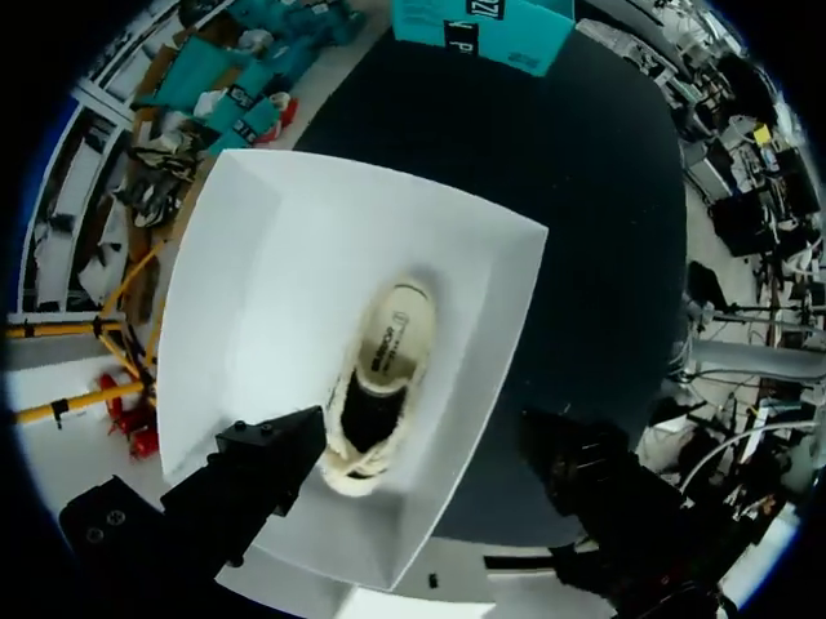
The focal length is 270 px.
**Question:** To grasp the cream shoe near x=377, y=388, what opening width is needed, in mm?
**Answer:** About 71 mm across.

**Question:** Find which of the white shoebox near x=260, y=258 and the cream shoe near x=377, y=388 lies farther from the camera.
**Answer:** The white shoebox.

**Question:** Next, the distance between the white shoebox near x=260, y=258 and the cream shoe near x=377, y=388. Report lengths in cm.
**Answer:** My estimate is 23.4 cm.

